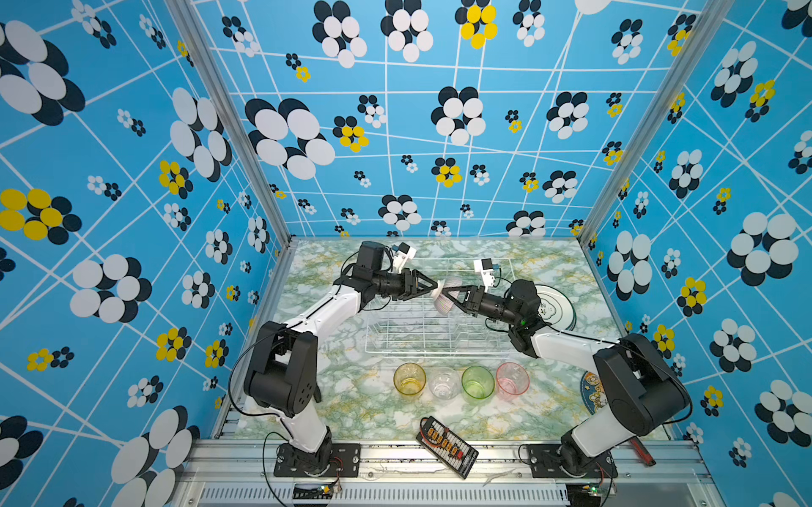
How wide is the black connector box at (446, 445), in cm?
7.0
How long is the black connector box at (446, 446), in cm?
14.9
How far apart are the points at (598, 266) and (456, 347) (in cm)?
67.1
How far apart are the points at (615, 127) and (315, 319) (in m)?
0.990
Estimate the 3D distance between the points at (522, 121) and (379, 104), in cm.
42.0
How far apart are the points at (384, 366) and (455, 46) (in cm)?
87.1
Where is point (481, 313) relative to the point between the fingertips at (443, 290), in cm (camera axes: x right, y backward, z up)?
8.9, 4.1, -5.4
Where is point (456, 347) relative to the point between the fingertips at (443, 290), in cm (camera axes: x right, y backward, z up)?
4.9, -10.7, -17.5
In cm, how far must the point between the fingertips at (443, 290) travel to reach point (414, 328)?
23.7
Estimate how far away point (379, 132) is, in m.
0.942
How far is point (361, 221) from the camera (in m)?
1.219
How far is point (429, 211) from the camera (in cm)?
117.3
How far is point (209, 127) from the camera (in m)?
0.816
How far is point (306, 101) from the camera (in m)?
0.873
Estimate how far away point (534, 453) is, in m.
0.754
